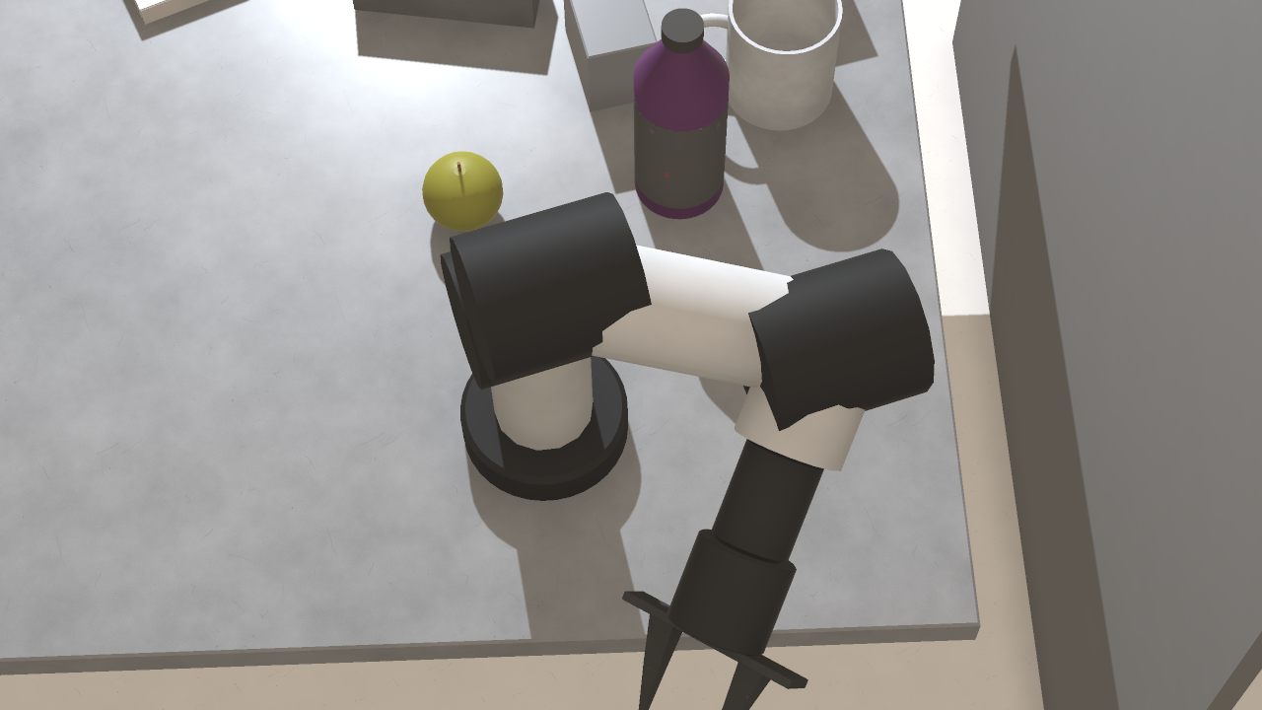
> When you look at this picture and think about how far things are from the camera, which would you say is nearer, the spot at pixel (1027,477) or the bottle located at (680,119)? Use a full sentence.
Of the spot at pixel (1027,477) and the bottle located at (680,119), the one in front from the camera's view is the bottle located at (680,119).
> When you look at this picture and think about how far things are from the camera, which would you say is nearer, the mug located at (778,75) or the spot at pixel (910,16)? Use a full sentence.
Of the mug located at (778,75) and the spot at pixel (910,16), the one in front from the camera's view is the mug located at (778,75).
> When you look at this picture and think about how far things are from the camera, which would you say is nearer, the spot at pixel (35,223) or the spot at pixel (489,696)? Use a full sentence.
Of the spot at pixel (35,223) and the spot at pixel (489,696), the one in front from the camera's view is the spot at pixel (35,223).
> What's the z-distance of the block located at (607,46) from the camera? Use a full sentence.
The block located at (607,46) appears at a camera distance of 160 cm.
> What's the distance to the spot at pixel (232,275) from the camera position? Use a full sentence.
From the viewpoint of this photo, the spot at pixel (232,275) is 159 cm away.
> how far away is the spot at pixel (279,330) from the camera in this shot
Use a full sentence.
Relative to the camera, the spot at pixel (279,330) sits at a depth of 156 cm.
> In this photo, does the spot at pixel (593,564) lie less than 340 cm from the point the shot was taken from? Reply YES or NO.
YES
